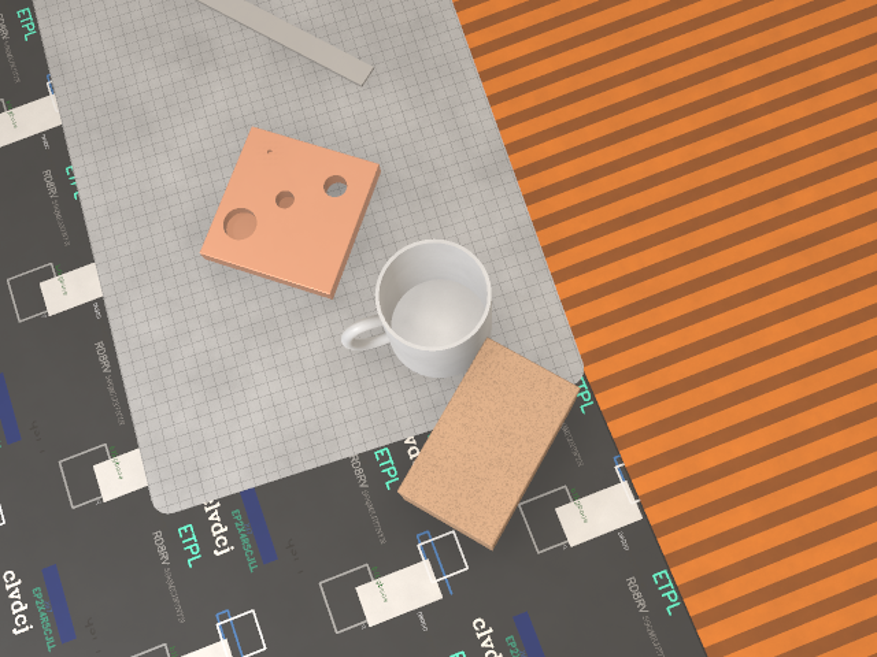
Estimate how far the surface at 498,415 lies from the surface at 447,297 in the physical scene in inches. 5.6
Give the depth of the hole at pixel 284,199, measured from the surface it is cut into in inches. 0.6
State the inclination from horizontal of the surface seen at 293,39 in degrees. 1
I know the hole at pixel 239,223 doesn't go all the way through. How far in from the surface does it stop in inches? 0.5
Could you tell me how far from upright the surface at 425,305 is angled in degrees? 90
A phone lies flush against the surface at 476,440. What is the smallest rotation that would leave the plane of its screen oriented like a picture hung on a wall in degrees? 90
